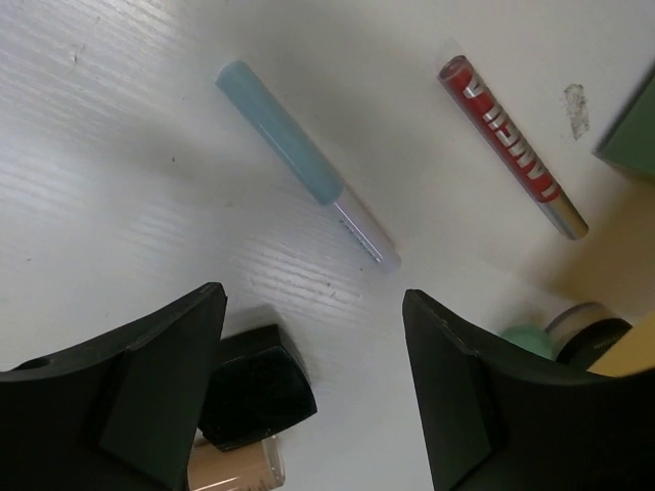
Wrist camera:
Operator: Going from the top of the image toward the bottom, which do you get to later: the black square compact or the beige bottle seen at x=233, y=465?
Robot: The beige bottle
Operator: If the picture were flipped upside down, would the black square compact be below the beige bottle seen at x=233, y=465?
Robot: Yes
